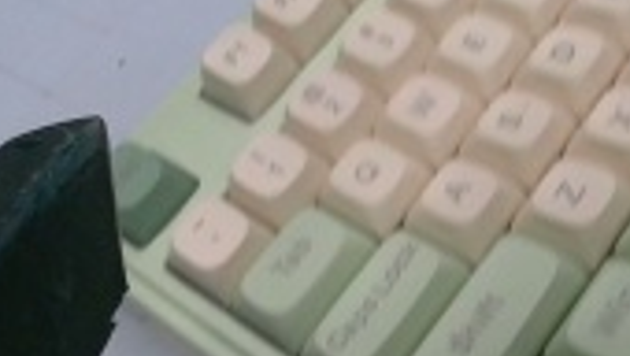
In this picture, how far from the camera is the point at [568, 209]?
about 14.1 centimetres
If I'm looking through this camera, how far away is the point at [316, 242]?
about 15.5 centimetres
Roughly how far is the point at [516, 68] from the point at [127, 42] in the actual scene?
about 14.9 centimetres
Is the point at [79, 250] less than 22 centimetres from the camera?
yes
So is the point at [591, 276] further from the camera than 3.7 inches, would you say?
yes
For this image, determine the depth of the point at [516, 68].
about 16.9 centimetres
